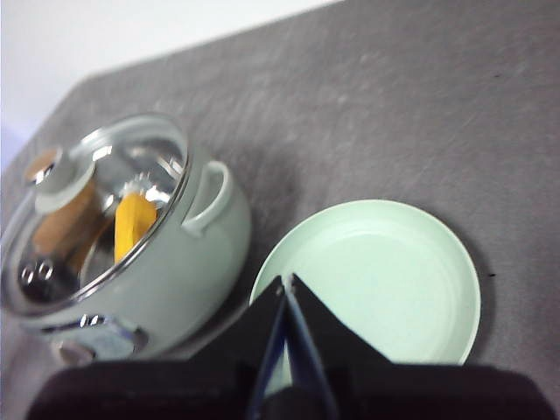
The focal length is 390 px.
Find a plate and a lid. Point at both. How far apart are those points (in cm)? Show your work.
Plate: at (386, 266), depth ≈ 36.3 cm
Lid: at (57, 241), depth ≈ 44.9 cm
Gap in the image plane ≈ 35.2 cm
Depth gap = 44.9 − 36.3 = 8.6 cm
Distance = √(gap in the image plane² + depth gap²) = √(35.2² + 8.6²) = 36.2 cm
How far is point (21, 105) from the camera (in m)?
1.28
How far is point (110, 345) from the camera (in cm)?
34.4
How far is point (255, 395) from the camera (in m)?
0.07
